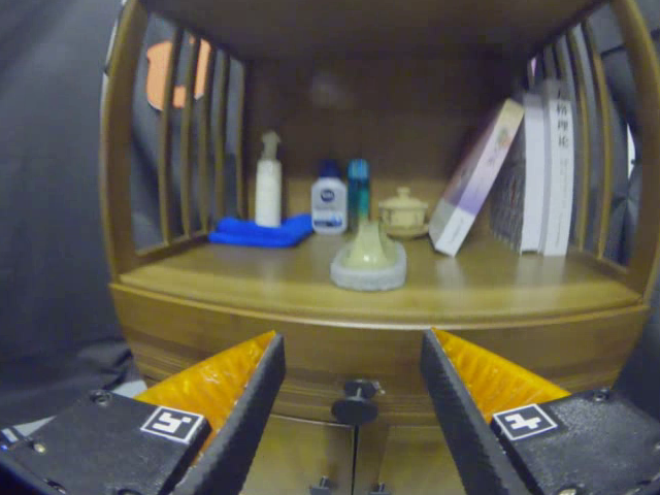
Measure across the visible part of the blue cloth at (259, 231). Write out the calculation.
Actual size ≈ 15.5 cm
Edge pixels: (210, 234), (310, 229)
Size in the image = √((310 − 210)² + (234 − 229)²) = 100 px
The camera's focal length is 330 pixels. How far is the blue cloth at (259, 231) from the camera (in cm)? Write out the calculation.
Distance = focal length × actual size ÷ size in the image = 330 × 15.5 ÷ 100 = 51.1 cm
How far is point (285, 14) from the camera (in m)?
0.374
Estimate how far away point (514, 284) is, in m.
0.293
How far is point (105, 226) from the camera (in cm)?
27.6
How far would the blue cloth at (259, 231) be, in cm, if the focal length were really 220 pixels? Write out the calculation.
Distance = focal length × actual size ÷ size in the image = 220 × 15.5 ÷ 100 = 34.1 cm
